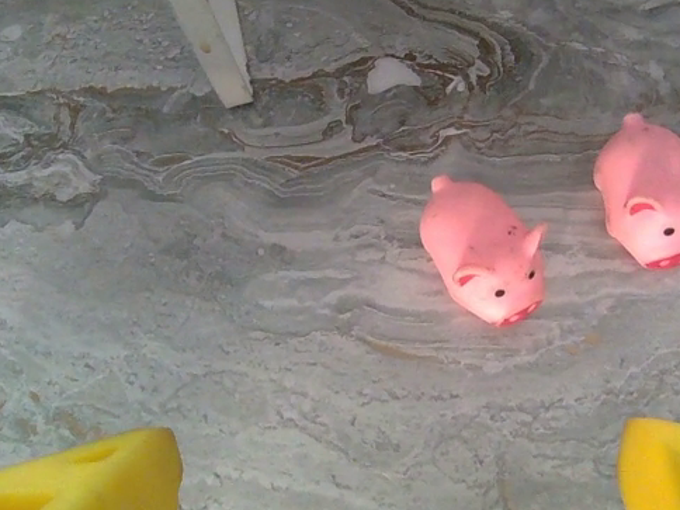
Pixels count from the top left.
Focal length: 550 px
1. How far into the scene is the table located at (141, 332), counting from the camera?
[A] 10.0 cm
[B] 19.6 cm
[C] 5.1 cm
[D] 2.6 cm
B
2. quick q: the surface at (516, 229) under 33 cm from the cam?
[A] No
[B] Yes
B
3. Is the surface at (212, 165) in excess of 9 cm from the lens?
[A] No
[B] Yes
B
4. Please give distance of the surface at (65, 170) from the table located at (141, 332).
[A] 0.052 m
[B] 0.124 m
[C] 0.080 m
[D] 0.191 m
C
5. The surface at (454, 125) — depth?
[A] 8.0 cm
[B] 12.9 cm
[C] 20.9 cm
C
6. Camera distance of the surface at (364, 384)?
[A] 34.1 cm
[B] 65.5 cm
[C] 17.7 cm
C
